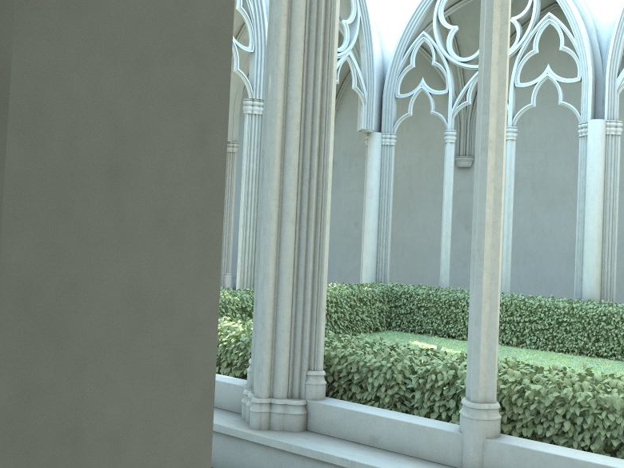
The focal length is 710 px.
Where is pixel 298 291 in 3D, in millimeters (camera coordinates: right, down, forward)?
(-106, 441, 5465)

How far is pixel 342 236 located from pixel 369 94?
696cm

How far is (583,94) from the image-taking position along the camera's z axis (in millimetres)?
12477

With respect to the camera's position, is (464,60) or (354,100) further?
(354,100)

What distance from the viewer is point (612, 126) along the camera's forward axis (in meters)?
12.1

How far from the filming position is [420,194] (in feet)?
63.2

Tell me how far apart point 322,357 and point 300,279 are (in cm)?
62

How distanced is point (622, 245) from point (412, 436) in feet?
42.3

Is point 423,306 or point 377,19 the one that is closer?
point 423,306

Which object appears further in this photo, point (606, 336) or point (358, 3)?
point (358, 3)

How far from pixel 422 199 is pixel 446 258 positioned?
531 cm

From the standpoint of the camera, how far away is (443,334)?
508 inches

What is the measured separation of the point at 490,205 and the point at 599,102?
9.10m

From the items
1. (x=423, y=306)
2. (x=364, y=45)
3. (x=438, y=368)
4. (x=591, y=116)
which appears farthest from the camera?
(x=364, y=45)

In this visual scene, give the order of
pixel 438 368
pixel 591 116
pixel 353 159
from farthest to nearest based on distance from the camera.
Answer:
pixel 353 159 > pixel 591 116 > pixel 438 368

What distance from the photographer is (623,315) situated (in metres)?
11.0

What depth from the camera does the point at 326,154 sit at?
546cm

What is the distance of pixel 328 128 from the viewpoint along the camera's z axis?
17.9 feet

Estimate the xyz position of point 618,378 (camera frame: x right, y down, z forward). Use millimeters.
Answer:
(2219, 1047, 5087)

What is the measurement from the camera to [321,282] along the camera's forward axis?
5.46m

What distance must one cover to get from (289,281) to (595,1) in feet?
34.4

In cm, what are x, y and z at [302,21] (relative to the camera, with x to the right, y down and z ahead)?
(-8, -164, 544)

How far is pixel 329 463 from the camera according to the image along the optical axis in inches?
193
